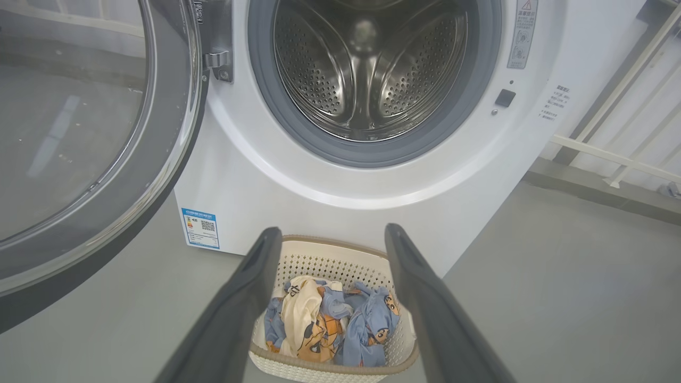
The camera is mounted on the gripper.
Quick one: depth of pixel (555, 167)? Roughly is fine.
1.26 m

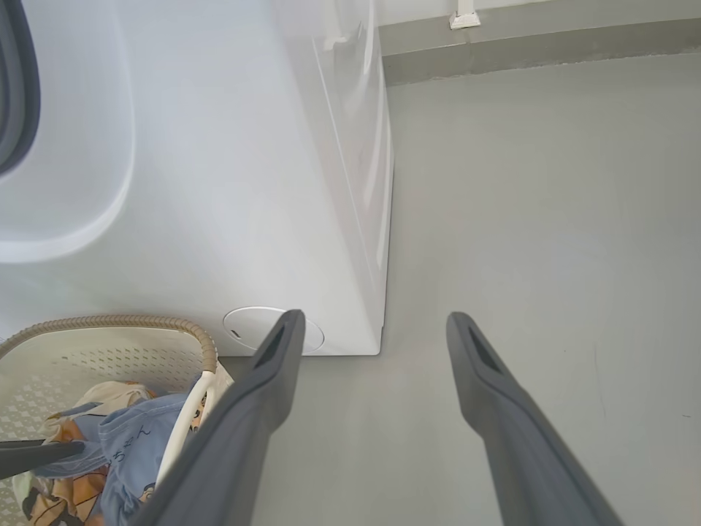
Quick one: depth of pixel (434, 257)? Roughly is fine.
0.49 m

